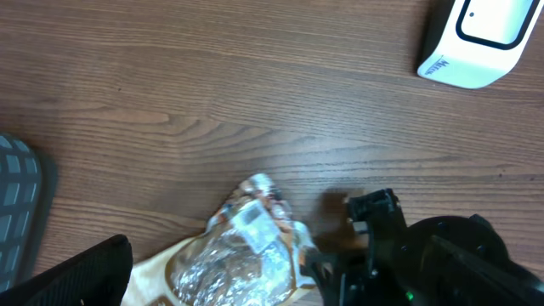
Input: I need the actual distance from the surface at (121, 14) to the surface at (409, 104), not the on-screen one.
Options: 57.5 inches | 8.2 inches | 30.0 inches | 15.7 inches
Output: 15.7 inches
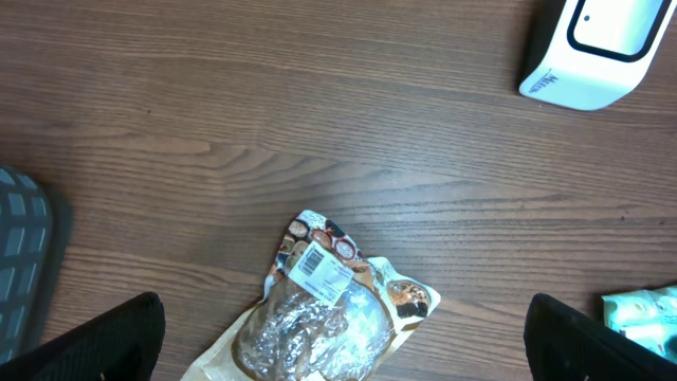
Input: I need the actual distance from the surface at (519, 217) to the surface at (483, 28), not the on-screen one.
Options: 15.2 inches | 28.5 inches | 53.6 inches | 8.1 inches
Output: 8.1 inches
